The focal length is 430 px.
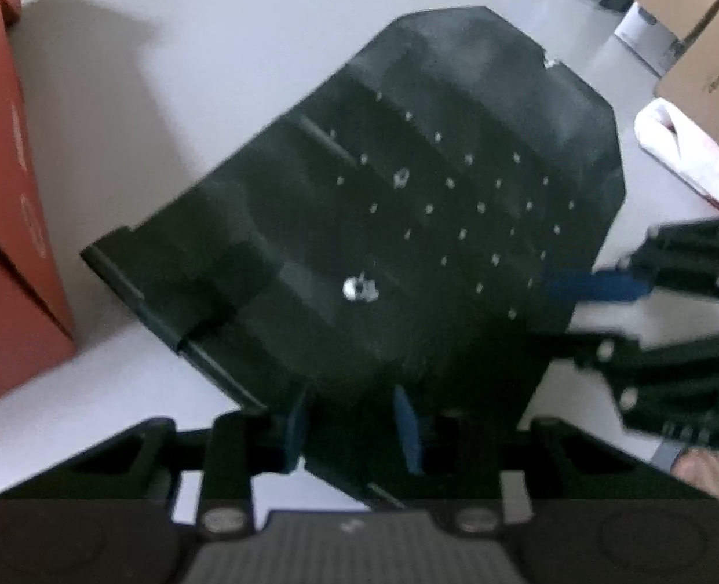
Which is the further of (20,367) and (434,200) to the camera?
(434,200)

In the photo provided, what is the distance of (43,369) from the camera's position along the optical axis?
154mm

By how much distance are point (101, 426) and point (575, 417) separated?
250 mm

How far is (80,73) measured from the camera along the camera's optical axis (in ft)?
0.774

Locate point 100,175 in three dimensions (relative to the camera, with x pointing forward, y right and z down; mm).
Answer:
(208, -148, -66)

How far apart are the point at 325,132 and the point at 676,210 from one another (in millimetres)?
385

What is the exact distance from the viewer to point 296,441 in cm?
11.3

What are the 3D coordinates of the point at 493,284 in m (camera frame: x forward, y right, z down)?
(0.233, 0.075, -0.004)

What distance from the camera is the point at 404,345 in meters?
0.206

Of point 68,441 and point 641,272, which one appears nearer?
point 68,441

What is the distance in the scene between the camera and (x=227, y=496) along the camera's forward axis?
0.064 metres

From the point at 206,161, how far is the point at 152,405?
5.48 inches

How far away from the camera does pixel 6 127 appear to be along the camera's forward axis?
0.143 m

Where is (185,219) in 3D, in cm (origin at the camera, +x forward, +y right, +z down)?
(20.2, -8.7, -3.6)

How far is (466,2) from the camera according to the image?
1.392 feet

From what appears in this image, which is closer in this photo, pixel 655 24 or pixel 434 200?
pixel 434 200

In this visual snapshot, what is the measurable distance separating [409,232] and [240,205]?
9.1 cm

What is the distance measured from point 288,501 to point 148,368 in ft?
0.280

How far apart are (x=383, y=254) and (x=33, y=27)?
380 millimetres

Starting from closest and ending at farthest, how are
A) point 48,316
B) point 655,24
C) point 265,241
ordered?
point 48,316 < point 265,241 < point 655,24

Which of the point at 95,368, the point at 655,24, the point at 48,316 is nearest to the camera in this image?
the point at 48,316

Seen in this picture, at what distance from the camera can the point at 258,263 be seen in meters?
0.203

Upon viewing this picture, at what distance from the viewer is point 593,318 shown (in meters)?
0.259
